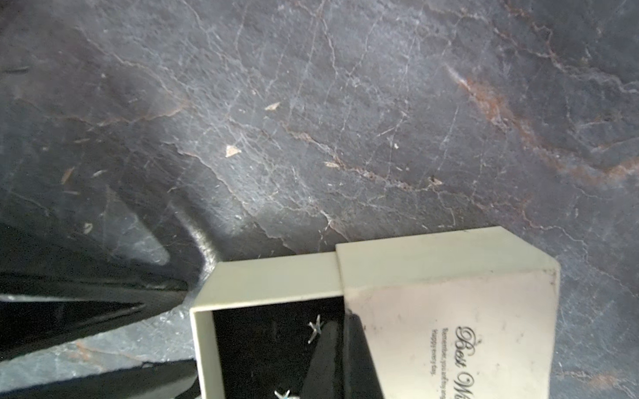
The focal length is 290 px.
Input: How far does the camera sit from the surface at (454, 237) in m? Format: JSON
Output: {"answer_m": 0.130}
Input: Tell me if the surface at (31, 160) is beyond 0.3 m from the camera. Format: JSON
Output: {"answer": false}
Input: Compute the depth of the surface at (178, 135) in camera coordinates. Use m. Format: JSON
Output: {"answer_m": 0.122}
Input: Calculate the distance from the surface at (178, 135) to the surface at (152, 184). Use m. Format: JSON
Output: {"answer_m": 0.023}
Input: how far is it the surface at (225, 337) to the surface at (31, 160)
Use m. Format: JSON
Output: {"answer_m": 0.102}
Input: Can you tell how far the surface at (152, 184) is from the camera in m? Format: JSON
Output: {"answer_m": 0.127}
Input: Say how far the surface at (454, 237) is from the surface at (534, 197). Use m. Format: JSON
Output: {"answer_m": 0.045}
